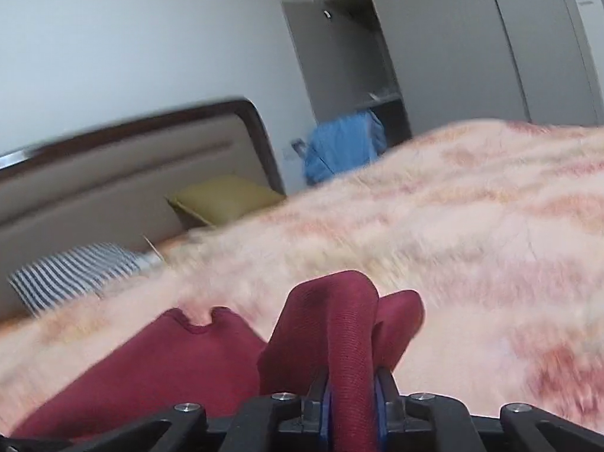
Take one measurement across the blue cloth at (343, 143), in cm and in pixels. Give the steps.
Physical size ~ 53.5 cm
Edges: (303, 159), (383, 129)
Size in pixels = sqrt((383 - 303)**2 + (159 - 129)**2) = 85 px
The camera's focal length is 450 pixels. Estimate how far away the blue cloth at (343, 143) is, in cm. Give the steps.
Distance from the camera = focal length * physical size / size in pixels = 450 * 53.5 / 85 = 283.2 cm
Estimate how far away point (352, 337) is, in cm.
13.9
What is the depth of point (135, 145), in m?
1.635
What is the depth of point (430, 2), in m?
2.475
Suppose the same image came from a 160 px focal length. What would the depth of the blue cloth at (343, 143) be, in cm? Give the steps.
Distance from the camera = focal length * physical size / size in pixels = 160 * 53.5 / 85 = 100.7 cm
